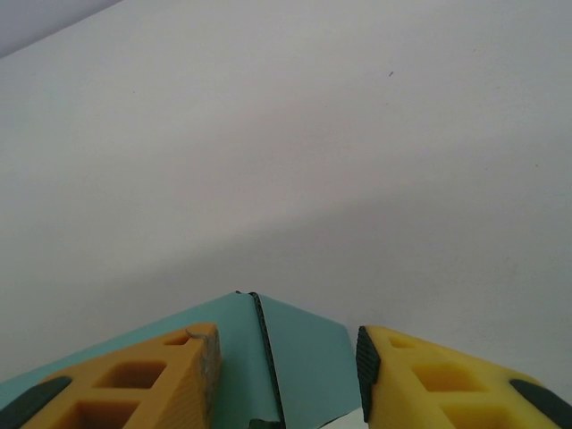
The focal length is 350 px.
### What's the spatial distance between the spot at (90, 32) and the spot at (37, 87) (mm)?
105 mm

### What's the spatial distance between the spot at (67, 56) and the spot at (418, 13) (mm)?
461 mm

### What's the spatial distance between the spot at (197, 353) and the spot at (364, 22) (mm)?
279 mm

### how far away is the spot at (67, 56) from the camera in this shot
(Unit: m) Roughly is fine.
0.47 m

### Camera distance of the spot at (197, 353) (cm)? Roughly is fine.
7 cm

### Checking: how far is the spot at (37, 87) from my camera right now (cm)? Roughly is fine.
48 cm

